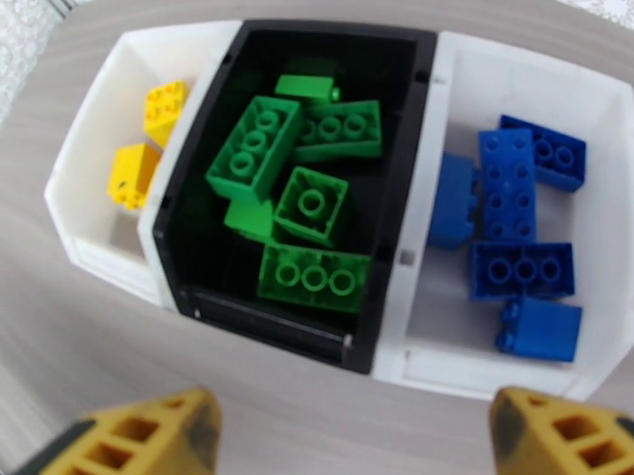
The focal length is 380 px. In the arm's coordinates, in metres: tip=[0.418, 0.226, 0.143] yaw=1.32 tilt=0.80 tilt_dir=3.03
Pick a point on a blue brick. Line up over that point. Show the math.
Blue brick: at (456, 199)
Going straight down, the gripper lands at: (391, 380)
Gap right in the picture ≈ 0.037 m
Gap up in the picture ≈ 0.093 m
Picture right, in the arm's axes = (cos(yaw), sin(yaw)) = (cos(1.32), sin(1.32)) = (0.248, 0.969)
Picture up, in the arm's axes = (-sin(yaw), cos(yaw)) = (-0.969, 0.248)
Move = gap right × picture right + gap up × picture up = 0.037 × (0.248, 0.969) + 0.093 × (-0.969, 0.248) = (-0.081, 0.059) m
Target = tip + move = (0.418, 0.226) + (-0.081, 0.059) = (0.337, 0.285) m
Distance to move = √((-0.081)² + 0.059²) = 0.100 m
Lined up before the move (within 0.02 m)? 0.100 ≥ 0.02, so no
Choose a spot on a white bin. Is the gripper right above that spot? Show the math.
White bin: at (423, 350)
Going straight down, the gripper lands at: (391, 380)
Gap right in the picture ≈ 0.016 m
Gap up in the picture ≈ 0.014 m
Picture right, in the arm's axes = (cos(yaw), sin(yaw)) = (cos(1.32), sin(1.32)) = (0.248, 0.969)
Picture up, in the arm's axes = (-sin(yaw), cos(yaw)) = (-0.969, 0.248)
Move = gap right × picture right + gap up × picture up = 0.016 × (0.248, 0.969) + 0.014 × (-0.969, 0.248) = (-0.010, 0.019) m
Target = tip + move = (0.418, 0.226) + (-0.010, 0.019) = (0.408, 0.245) m
Distance to move = √((-0.010)² + 0.019²) = 0.021 m
Lined up (within 0.02 m)? 0.021 ≥ 0.02, so no
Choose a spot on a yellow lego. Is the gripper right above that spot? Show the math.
Yellow lego: at (164, 102)
Going straight down, the gripper lands at: (391, 380)
Gap right in the picture ≈ -0.147 m
Gap up in the picture ≈ 0.169 m
Picture right, in the arm's axes = (cos(yaw), sin(yaw)) = (cos(1.32), sin(1.32)) = (0.248, 0.969)
Picture up, in the arm's axes = (-sin(yaw), cos(yaw)) = (-0.969, 0.248)
Move = gap right × picture right + gap up × picture up = -0.147 × (0.248, 0.969) + 0.169 × (-0.969, 0.248) = (-0.200, -0.101) m
Target = tip + move = (0.418, 0.226) + (-0.200, -0.101) = (0.218, 0.125) m
Distance to move = √((-0.200)² + (-0.101)²) = 0.224 m
Lined up (within 0.02 m)? 0.224 ≥ 0.02, so no
